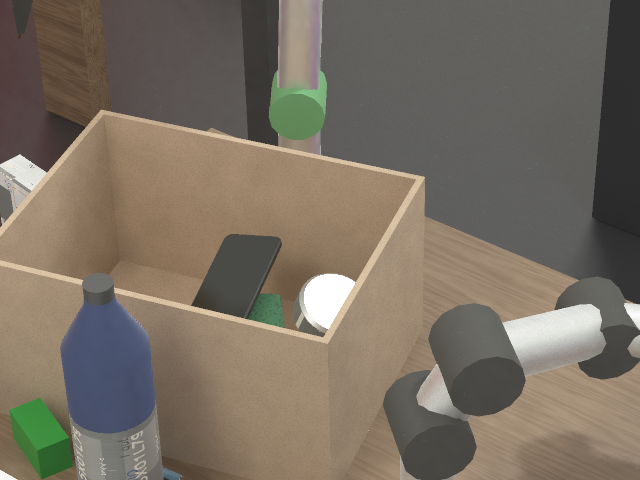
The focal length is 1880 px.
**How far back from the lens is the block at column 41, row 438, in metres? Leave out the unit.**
2.02

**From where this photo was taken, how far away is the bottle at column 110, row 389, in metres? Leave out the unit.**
1.83

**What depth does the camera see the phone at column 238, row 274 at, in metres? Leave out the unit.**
2.08

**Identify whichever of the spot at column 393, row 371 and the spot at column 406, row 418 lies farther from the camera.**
spot at column 393, row 371

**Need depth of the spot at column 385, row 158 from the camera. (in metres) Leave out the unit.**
3.73

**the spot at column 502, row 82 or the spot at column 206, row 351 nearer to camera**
spot at column 206, row 351

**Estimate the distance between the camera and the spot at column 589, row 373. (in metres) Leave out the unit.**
1.96

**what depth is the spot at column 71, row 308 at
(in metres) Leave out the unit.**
1.97

